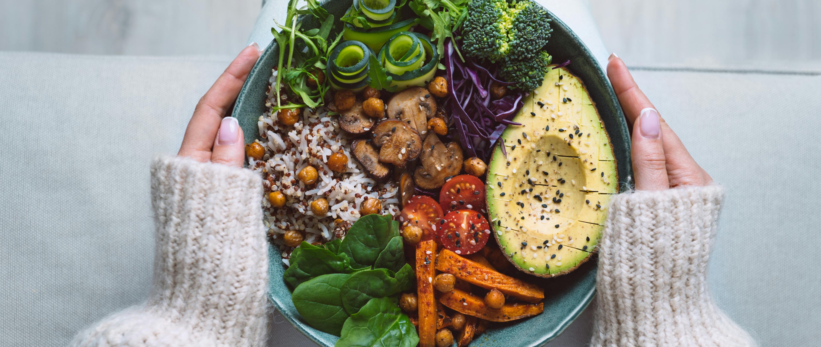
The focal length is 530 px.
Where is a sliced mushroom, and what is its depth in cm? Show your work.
Position in the image: (437, 162)
Opposite edges: (422, 188), (451, 142)
Size in pixels = sqrt((451 - 422)^2 + (188 - 142)^2) = 54 px
Actual size ≈ 2.9 cm
Depth = focal length * actual size / size in pixels = 530 * 2.9 / 54 = 28.5 cm
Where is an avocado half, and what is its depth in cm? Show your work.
Position in the image: (552, 179)
Opposite edges: (539, 275), (566, 69)
Size in pixels = sqrt((566 - 539)^2 + (275 - 69)^2) = 208 px
Actual size ≈ 10.4 cm
Depth = focal length * actual size / size in pixels = 530 * 10.4 / 208 = 26.5 cm
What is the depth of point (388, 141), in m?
0.275
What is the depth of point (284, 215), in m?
0.276
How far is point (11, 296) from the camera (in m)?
0.315
